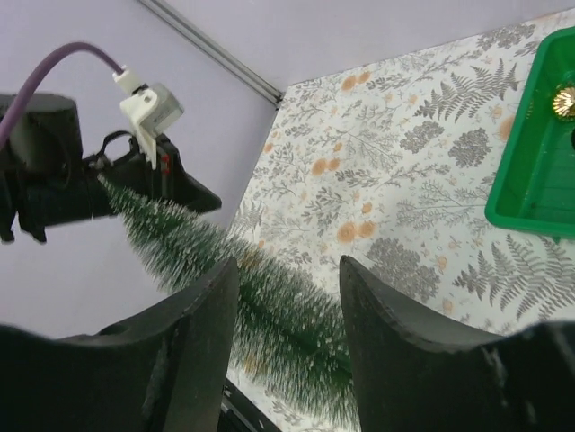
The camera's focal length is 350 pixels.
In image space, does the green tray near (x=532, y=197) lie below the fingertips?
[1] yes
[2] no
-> 2
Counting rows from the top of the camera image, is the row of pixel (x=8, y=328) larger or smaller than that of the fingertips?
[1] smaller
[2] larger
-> 2
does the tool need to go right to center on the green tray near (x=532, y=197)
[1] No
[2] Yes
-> 2
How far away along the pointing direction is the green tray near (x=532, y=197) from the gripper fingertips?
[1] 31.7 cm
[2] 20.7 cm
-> 2
